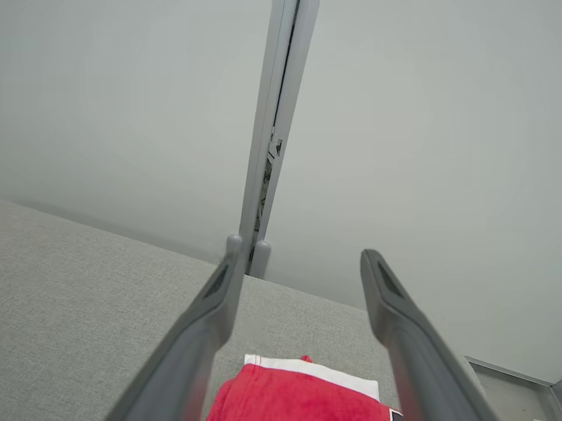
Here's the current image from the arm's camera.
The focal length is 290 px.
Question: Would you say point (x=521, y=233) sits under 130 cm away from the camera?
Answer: Yep.

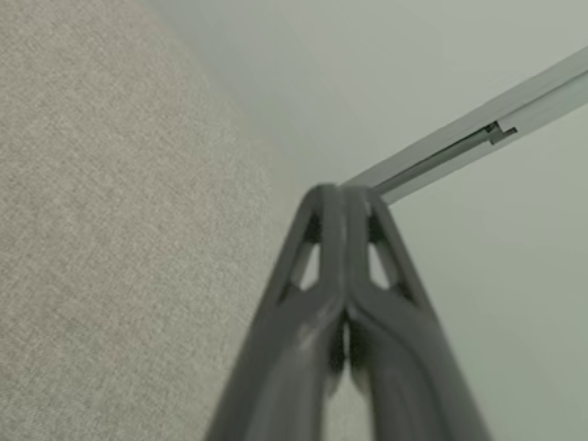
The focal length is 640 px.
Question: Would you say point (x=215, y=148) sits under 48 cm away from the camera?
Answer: Yep.

